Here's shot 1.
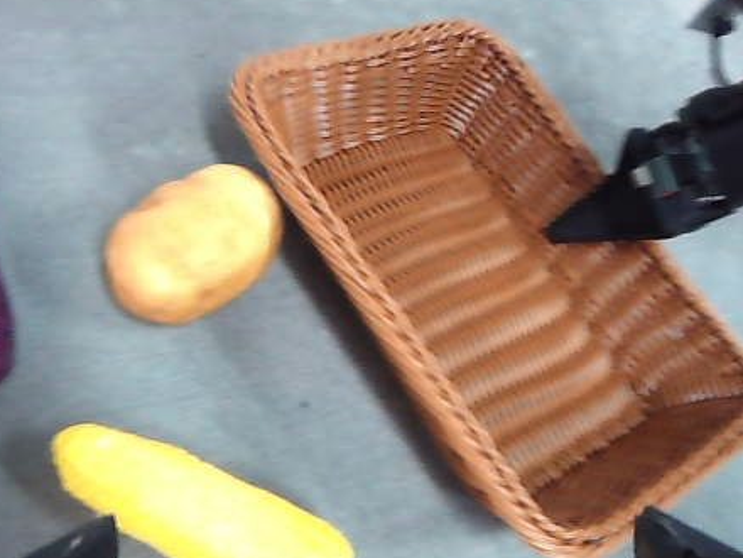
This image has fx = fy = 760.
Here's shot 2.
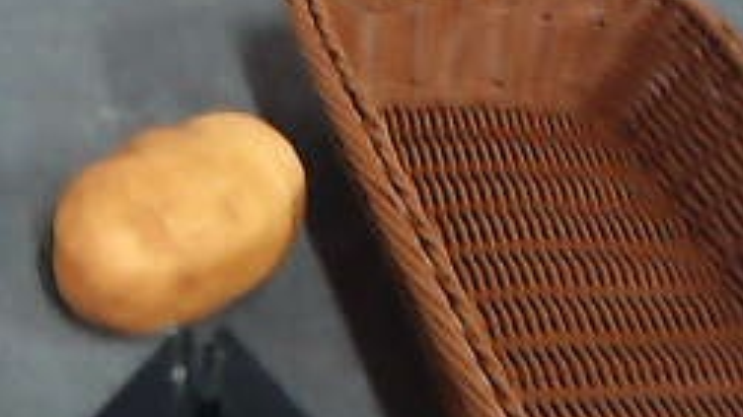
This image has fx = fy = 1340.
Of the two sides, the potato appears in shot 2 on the left.
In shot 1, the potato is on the left.
